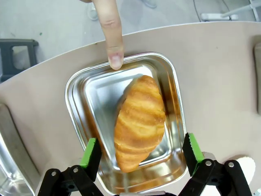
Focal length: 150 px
Operator: Quick check: how far is the bread at [139, 122] from the container at [82, 106]?
Robot: 0.078 m or so.
Operator: Could you tell me whether the bread at [139, 122] would fit into a gap 0.1 m wide? Return a boolean.
Robot: True
Operator: Depth to the bread at [139, 122], please.
Robot: I'd estimate 0.177 m.
